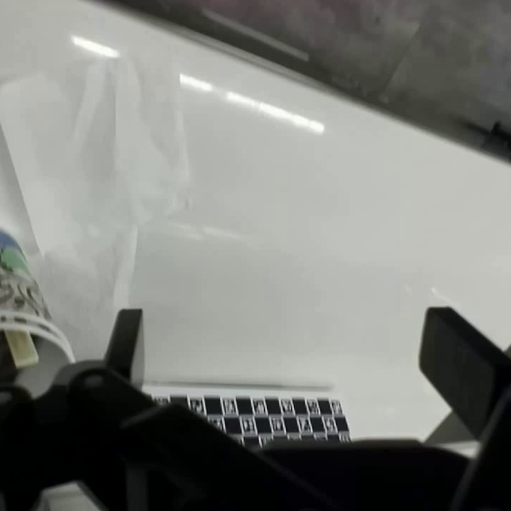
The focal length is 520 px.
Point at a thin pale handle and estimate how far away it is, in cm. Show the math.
Pixel: (21, 348)
Edge pixels: (16, 330), (28, 367)
Apparent span = √((28 - 16)² + (367 - 330)²) = 39 px
True span ≈ 1.9 cm
Distance = focal length · true span / apparent span = 520 · 1.9 / 39 = 25.3 cm
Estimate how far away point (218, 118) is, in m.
0.37
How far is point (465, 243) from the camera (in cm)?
57.4
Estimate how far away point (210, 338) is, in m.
0.51
